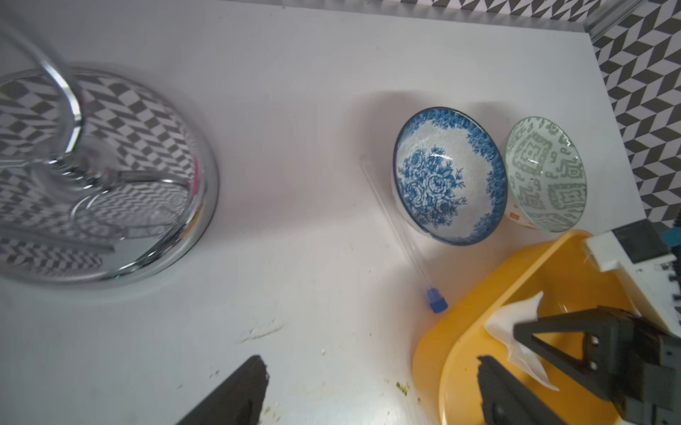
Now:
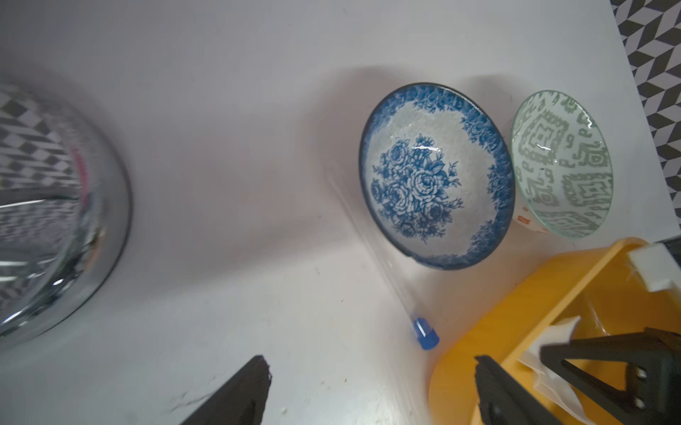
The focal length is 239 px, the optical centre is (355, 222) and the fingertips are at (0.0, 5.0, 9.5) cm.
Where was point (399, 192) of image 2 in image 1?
[417, 190]
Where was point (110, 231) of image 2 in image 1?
[206, 208]
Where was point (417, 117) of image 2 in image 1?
[433, 132]
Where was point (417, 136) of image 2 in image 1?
[432, 146]
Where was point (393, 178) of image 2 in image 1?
[412, 178]
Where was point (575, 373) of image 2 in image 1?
[544, 346]
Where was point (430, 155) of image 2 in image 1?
[441, 162]
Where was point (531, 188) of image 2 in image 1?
[522, 194]
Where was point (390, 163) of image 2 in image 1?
[410, 166]
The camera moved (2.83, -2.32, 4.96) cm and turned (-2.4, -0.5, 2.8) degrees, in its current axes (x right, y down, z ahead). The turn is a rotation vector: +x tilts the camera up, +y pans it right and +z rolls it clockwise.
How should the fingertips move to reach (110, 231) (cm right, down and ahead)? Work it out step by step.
Same point in image 1: (206, 208)
Lens distortion: small
Corrected for the turn = (206, 208) rotated by (2.4, 0.5, -2.8) degrees = (208, 205)
Parallax in x = 208 - 110 = 98 px
Pixels from centre = 208 - 355 = -147 px
Depth = (focal length × move right - pixels from centre × move ahead) / parallax = (239 × 2.83 - (-147) × 4.96) / 98 = (676.37 - (-729.12)) / 98 = 1405.49 / 98 = 14.3 cm
Right of the camera = (x - centre x) × depth / focal length = (110 - 355) × 14.3 / 239 = -14.7 cm
Down from the camera = (y - centre y) × depth / focal length = (231 - 222) × 14.3 / 239 = 0.5 cm
From the fingertips = (right, down, depth) - fingertips = (-14.7, 0.5, 14.3) - (0.0, 5.0, 9.5) = (-14.7, -4.5, 4.8) cm
Is that point where the fingertips would close? no
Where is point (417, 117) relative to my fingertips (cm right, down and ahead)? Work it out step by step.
Same point in image 1: (433, 132)
Lens distortion: small
Corrected for the turn = (433, 132) rotated by (2.4, 0.5, -2.8) degrees = (432, 116)
Parallax in x = 432 - 417 = 15 px
Pixels from centre = 432 - 355 = 77 px
Depth = (focal length × move right - pixels from centre × move ahead) / parallax = (239 × 2.83 - 77 × 4.96) / 15 = (676.37 - 381.92) / 15 = 294.45 / 15 = 19.6 cm
Right of the camera ≈ 5.1 cm
Down from the camera ≈ -8.1 cm
From the fingertips = (right, down, depth) - fingertips = (5.1, -8.1, 19.6) - (0.0, 5.0, 9.5) = (5.1, -13.1, 10.1) cm
Is that point where the fingertips would close? no
